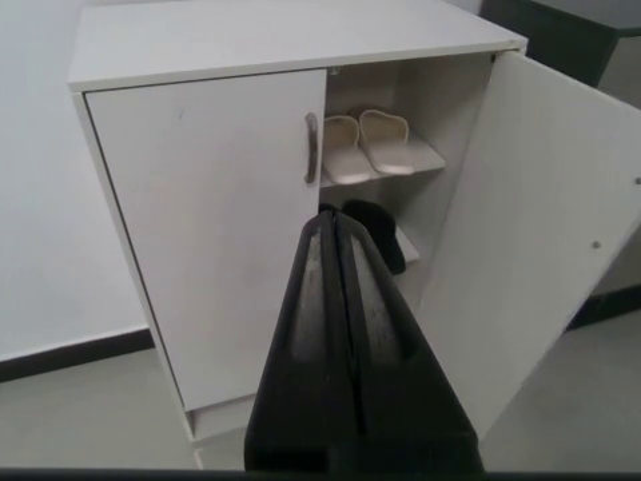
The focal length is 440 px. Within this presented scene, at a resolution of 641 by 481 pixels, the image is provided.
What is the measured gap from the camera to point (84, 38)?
0.51 m

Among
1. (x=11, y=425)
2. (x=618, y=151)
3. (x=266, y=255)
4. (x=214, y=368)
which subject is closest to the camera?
(x=618, y=151)

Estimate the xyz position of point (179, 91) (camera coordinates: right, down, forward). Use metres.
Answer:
(-0.149, -0.157, 0.459)

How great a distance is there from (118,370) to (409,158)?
0.87 m

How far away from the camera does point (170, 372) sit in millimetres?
742

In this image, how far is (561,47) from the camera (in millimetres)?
727

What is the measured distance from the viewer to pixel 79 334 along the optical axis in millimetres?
1040

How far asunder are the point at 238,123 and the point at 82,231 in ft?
1.77

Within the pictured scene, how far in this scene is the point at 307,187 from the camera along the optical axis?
0.61 metres

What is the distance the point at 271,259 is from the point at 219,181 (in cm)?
17.3

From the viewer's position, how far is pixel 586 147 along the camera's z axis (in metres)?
0.54

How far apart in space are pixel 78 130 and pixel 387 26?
0.53 metres

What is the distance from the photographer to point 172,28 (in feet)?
1.77

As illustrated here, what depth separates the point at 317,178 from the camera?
0.60 meters

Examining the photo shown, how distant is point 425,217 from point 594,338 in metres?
0.81

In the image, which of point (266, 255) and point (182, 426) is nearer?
point (266, 255)

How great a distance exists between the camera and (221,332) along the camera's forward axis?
0.74 meters

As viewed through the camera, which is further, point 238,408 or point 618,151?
point 238,408

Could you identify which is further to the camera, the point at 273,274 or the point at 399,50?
the point at 273,274

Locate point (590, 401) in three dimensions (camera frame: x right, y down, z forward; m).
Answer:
(0.718, 0.429, 1.197)

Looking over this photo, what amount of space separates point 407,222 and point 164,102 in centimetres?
62.5

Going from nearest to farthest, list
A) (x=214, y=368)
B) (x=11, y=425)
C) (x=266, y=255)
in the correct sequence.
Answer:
1. (x=266, y=255)
2. (x=214, y=368)
3. (x=11, y=425)

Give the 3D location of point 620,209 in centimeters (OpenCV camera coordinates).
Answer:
(33.9, -3.5, 51.5)
